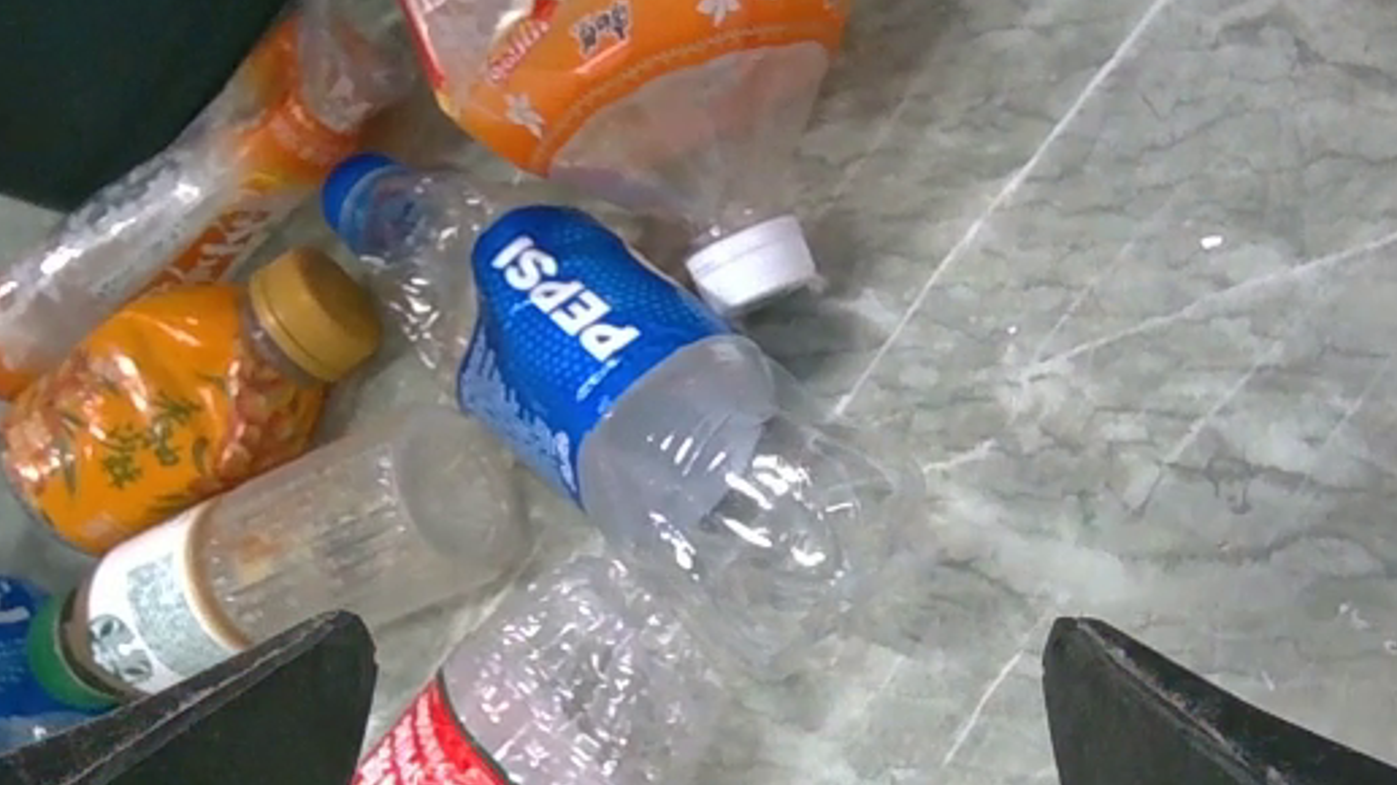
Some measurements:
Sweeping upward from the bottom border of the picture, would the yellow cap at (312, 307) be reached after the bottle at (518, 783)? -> yes
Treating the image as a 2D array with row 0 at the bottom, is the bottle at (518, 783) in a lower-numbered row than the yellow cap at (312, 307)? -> yes
